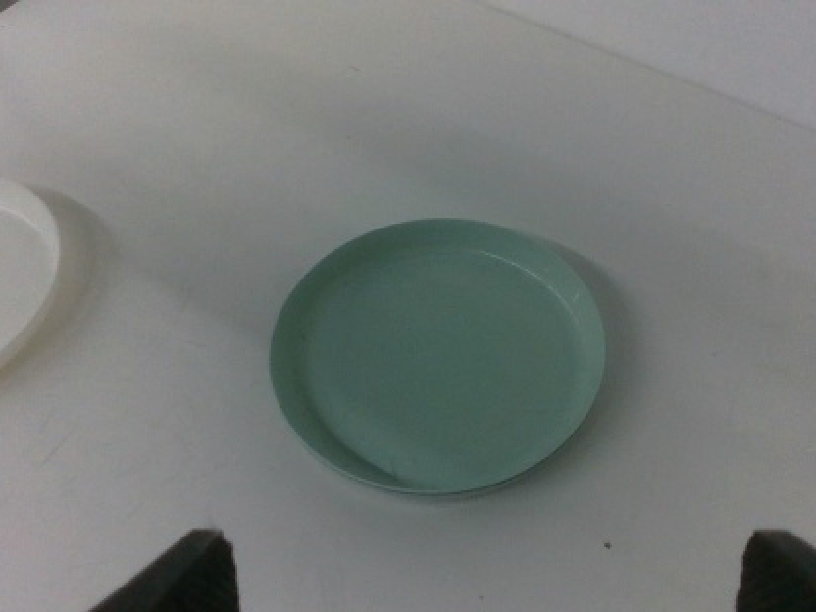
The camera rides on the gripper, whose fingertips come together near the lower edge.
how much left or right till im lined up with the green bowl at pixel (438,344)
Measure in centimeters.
left 0.8 centimeters
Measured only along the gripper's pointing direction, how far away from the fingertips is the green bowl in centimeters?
38.2 centimeters
